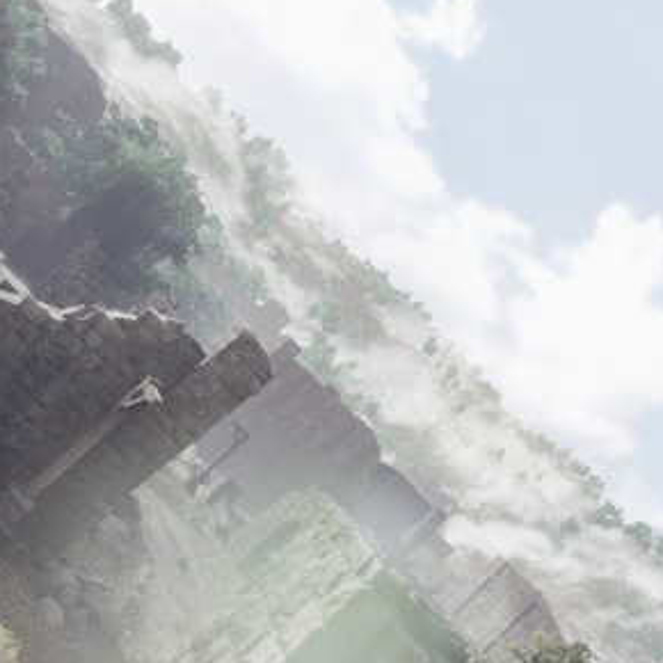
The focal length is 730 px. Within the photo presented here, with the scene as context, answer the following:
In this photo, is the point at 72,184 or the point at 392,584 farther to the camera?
the point at 72,184

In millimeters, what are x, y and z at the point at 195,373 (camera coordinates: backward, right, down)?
(-18062, -3120, 1170)

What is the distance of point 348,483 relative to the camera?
60533 millimetres

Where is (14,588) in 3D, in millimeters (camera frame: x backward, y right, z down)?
(-14927, -6304, 5264)

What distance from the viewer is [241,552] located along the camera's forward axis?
3660cm

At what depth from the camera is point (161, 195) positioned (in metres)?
49.9

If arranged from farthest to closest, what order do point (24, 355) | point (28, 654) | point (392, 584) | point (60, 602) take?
point (24, 355) → point (60, 602) → point (28, 654) → point (392, 584)

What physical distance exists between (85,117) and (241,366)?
43.8 meters

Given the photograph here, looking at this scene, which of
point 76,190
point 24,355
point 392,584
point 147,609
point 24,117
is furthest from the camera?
point 24,117

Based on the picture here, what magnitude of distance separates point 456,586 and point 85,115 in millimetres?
42415

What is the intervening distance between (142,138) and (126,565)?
107 feet

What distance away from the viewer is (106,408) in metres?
17.9

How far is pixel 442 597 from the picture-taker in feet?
173

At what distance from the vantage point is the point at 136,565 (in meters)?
20.6

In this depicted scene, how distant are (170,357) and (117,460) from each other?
2.73 metres

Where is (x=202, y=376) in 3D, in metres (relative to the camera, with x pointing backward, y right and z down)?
(-18.09, -2.97, 1.22)

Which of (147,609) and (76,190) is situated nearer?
(147,609)

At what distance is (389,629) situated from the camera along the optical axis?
8237mm

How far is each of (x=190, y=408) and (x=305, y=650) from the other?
418 inches

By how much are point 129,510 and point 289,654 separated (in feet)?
62.0

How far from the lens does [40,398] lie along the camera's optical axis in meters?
17.5

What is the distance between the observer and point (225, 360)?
59.6 ft
